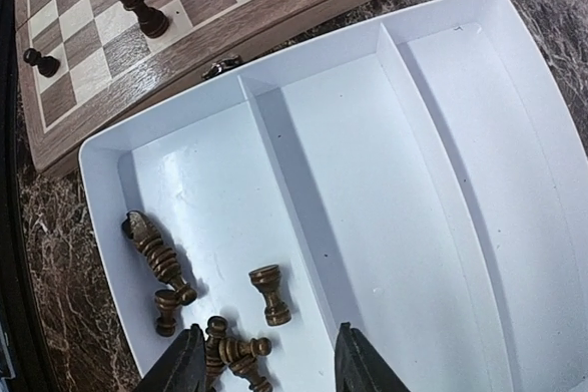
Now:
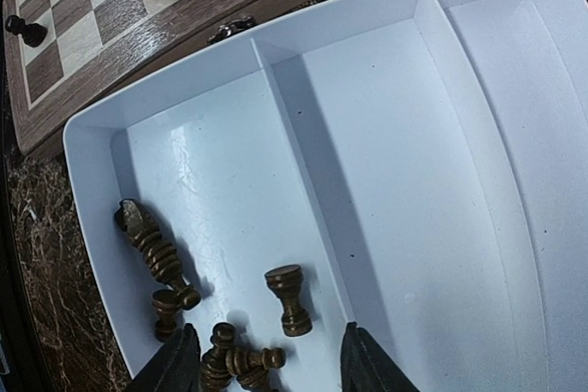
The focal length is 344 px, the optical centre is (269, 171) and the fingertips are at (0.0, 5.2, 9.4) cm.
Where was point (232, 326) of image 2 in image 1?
[224, 319]
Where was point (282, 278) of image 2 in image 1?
[263, 274]
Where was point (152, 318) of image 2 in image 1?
[154, 314]
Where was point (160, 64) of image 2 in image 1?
[162, 96]
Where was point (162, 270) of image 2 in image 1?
[164, 270]
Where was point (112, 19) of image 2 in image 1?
[120, 56]
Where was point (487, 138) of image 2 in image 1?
[437, 152]
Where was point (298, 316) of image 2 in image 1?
[277, 307]
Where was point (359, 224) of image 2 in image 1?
[330, 228]
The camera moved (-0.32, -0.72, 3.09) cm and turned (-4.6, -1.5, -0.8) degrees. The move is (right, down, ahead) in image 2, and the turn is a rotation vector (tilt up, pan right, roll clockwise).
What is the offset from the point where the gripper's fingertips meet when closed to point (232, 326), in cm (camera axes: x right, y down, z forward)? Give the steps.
Match in image 1: (224, 319)
Lens distortion: significant, but it mostly cancels in the depth
Corrected for the turn = (224, 319) rotated by (4.6, 1.5, 0.8) degrees = (233, 286)
Parallax in y = 286 - 326 = -40 px
Pixels from centre = 286 - 171 = 115 px
Depth = (focal length * move down - pixels from centre * move ahead) / parallax = (344 * (-0.72) - 115 * 3.09) / (-40) = (-247.68 - 355.35) / (-40) = -603.03 / (-40) = 15.1 cm
Right of the camera: about -1.8 cm
Down from the camera: about 7.4 cm
Offset = (right, down, depth) - fingertips = (-1.8, 7.4, 15.1) - (0.0, 5.2, 9.4) = (-1.8, 2.2, 5.7) cm
Would the fingertips close on that exact spot? no
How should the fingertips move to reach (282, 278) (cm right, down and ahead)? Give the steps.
Match in image 1: (263, 274)
Lens distortion: small
Corrected for the turn = (263, 274) rotated by (4.6, 1.5, 0.8) degrees = (271, 245)
Parallax in y = 245 - 278 = -33 px
Pixels from centre = 245 - 171 = 74 px
Depth = (focal length * move down - pixels from centre * move ahead) / parallax = (344 * (-0.72) - 74 * 3.09) / (-33) = (-247.68 - 228.66) / (-33) = -476.34 / (-33) = 14.4 cm
Right of the camera: about 0.6 cm
Down from the camera: about 4.7 cm
Offset = (right, down, depth) - fingertips = (0.6, 4.7, 14.4) - (0.0, 5.2, 9.4) = (0.6, -0.5, 5.0) cm
Would the fingertips close on that exact spot? no
